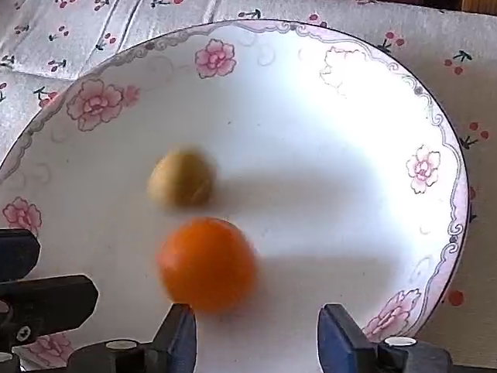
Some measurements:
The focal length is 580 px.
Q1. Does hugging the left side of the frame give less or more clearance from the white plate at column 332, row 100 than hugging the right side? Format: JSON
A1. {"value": "more"}

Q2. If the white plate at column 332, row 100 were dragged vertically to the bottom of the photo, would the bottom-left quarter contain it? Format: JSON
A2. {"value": "no"}

